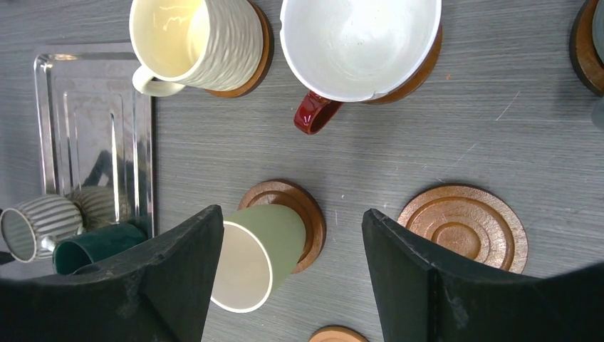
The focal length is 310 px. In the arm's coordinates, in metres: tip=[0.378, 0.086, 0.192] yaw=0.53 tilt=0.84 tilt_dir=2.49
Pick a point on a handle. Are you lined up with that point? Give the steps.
Handle: at (154, 88)
Spot straight below the gripper: (362, 174)
Error right in the picture: about -0.211 m
Error up in the picture: about 0.089 m
Picture right, in the arm's axes = (cos(yaw), sin(yaw)) = (cos(0.53), sin(0.53)) = (0.863, 0.506)
Picture up, in the arm's axes = (-sin(yaw), cos(yaw)) = (-0.506, 0.863)
Move = error right * picture right + error up * picture up = -0.211 * (0.863, 0.506) + 0.089 * (-0.506, 0.863) = (-0.227, -0.030) m
Target = tip + move = (0.378, 0.086) + (-0.227, -0.030) = (0.151, 0.056) m
Distance to move = sqrt((-0.227)^2 + (-0.030)^2) = 0.229 m
Lined up (within 0.02 m)? 0.229 >= 0.02, so no
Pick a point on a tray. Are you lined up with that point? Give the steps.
Tray: at (95, 119)
Spot straight below the gripper: (362, 174)
Error right in the picture: about -0.401 m
Error up in the picture: about 0.066 m
Picture right, in the arm's axes = (cos(yaw), sin(yaw)) = (cos(0.53), sin(0.53)) = (0.863, 0.506)
Picture up, in the arm's axes = (-sin(yaw), cos(yaw)) = (-0.506, 0.863)
Move = error right * picture right + error up * picture up = -0.401 * (0.863, 0.506) + 0.066 * (-0.506, 0.863) = (-0.379, -0.146) m
Target = tip + move = (0.378, 0.086) + (-0.379, -0.146) = (-0.001, -0.060) m
Distance to move = sqrt((-0.379)^2 + (-0.146)^2) = 0.406 m
Lined up (within 0.02 m)? 0.406 >= 0.02, so no
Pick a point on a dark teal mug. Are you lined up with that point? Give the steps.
Dark teal mug: at (97, 245)
Spot straight below the gripper: (362, 174)
Error right in the picture: about -0.328 m
Error up in the picture: about -0.100 m
Picture right, in the arm's axes = (cos(yaw), sin(yaw)) = (cos(0.53), sin(0.53)) = (0.863, 0.506)
Picture up, in the arm's axes = (-sin(yaw), cos(yaw)) = (-0.506, 0.863)
Move = error right * picture right + error up * picture up = -0.328 * (0.863, 0.506) + (-0.100) * (-0.506, 0.863) = (-0.232, -0.252) m
Target = tip + move = (0.378, 0.086) + (-0.232, -0.252) = (0.146, -0.166) m
Distance to move = sqrt((-0.232)^2 + (-0.252)^2) = 0.343 m
Lined up (within 0.02 m)? 0.343 >= 0.02, so no
